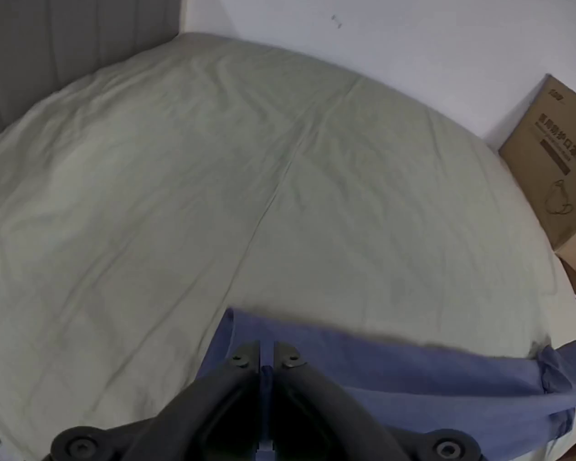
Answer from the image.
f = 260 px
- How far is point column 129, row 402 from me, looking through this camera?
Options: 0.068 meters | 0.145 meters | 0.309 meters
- 0.145 meters
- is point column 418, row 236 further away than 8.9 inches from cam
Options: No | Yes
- Yes
